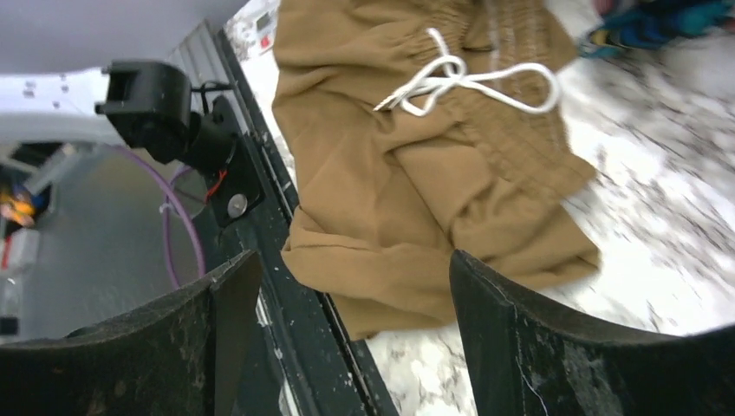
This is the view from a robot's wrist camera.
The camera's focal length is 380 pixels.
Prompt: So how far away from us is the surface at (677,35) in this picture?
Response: Estimated at 21.6 cm.

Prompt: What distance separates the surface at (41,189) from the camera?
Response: The camera is 68.4 cm from the surface at (41,189).

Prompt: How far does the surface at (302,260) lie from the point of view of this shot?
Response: Roughly 28.4 cm from the viewpoint.

